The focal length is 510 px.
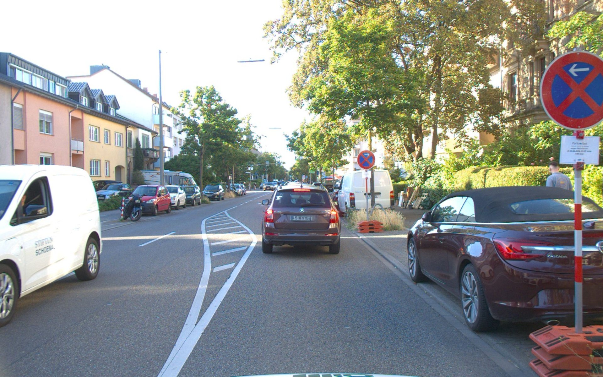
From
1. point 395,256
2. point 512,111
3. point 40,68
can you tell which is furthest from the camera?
point 40,68

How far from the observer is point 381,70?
1670cm

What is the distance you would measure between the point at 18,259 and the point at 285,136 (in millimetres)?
62872

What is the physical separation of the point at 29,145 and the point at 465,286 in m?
36.8

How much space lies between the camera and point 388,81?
20032 millimetres

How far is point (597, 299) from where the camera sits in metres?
4.40

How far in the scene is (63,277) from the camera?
7124 mm

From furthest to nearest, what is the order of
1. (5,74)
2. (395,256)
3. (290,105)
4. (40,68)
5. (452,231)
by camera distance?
(40,68) > (5,74) > (290,105) > (395,256) > (452,231)

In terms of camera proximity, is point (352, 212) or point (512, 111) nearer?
point (352, 212)

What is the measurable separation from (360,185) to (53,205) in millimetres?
13864

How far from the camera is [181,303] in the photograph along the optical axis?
21.4 feet

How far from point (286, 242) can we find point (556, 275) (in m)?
6.36

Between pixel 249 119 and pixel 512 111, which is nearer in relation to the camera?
pixel 512 111

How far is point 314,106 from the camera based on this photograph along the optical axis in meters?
17.5

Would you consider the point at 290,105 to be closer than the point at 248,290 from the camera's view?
No

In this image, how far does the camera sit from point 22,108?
3514cm

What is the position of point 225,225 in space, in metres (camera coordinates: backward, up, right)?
(-18.44, -1.38, -2.92)

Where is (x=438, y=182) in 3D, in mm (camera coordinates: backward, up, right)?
(-24100, 160, 6258)

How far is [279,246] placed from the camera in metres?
10.5

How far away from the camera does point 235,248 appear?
1189cm

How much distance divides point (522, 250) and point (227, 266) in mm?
5945

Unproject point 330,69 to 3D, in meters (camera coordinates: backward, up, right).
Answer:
(-16.69, 3.64, 0.81)

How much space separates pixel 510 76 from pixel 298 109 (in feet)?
58.1
